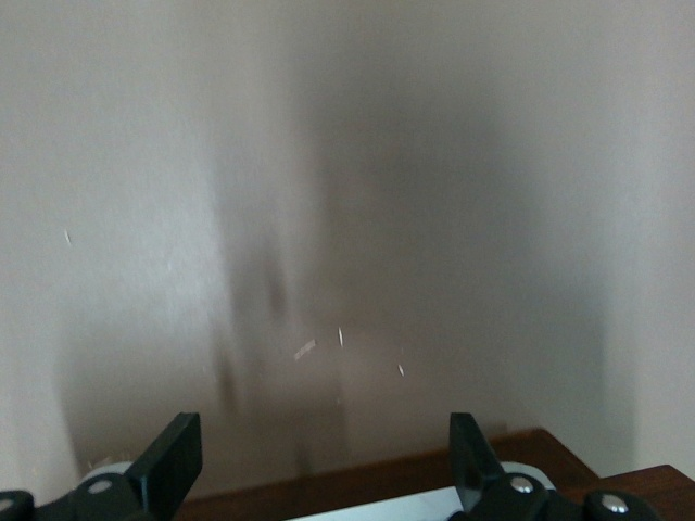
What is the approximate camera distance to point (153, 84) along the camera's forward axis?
229 millimetres

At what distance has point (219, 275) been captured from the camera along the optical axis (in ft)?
0.823

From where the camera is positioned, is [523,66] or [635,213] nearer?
[523,66]

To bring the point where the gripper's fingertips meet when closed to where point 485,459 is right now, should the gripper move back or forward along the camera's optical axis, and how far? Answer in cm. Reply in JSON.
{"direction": "back", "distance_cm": 4.8}

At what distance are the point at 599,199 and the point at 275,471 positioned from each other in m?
0.284

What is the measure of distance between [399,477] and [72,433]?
0.201m

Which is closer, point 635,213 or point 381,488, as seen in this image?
point 381,488

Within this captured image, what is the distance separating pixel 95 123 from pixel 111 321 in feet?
0.367

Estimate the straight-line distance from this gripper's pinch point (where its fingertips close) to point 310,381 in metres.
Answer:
0.108

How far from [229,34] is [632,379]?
1.177ft

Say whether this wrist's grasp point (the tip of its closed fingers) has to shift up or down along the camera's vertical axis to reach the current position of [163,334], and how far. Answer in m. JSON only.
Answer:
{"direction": "up", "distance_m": 0.021}

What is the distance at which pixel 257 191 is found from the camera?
0.247 metres

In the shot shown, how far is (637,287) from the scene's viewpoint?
0.982 ft

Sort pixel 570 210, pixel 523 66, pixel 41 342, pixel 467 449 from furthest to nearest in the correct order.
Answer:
pixel 570 210, pixel 523 66, pixel 41 342, pixel 467 449

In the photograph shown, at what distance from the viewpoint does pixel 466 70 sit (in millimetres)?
256

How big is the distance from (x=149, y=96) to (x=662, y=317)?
1.224 feet

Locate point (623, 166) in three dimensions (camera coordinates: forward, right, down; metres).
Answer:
(0.283, 0.185, -0.067)

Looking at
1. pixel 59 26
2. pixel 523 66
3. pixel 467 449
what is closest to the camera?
pixel 467 449

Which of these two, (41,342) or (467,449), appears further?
(41,342)

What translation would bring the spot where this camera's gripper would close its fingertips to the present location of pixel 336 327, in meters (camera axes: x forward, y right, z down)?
(0.103, 0.001, -0.023)

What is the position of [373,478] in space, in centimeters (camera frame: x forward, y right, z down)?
(26.5, 1.4, 13.5)

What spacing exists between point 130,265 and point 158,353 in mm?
55

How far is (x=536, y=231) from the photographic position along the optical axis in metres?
0.280

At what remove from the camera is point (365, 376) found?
0.905 ft

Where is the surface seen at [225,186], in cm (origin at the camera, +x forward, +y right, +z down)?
(24.4, -7.3, -4.6)

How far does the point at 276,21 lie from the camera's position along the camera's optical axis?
0.768 ft

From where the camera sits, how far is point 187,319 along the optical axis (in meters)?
0.252
